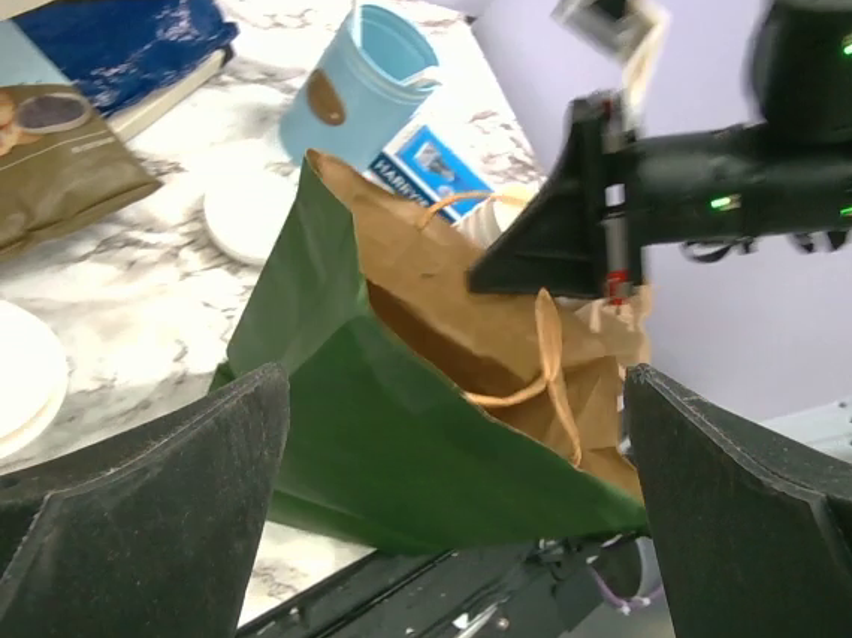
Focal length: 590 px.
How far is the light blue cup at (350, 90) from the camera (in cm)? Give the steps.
Physical size ~ 9.7 cm
Opposite edges: (315, 67), (402, 125)
Apparent size = sqrt((402 - 315)**2 + (125 - 67)**2) = 105 px
Depth = focal length * physical size / apparent size = 590 * 9.7 / 105 = 54.5 cm
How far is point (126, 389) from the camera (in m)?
0.423
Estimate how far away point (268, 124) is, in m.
0.618
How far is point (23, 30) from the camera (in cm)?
43.9
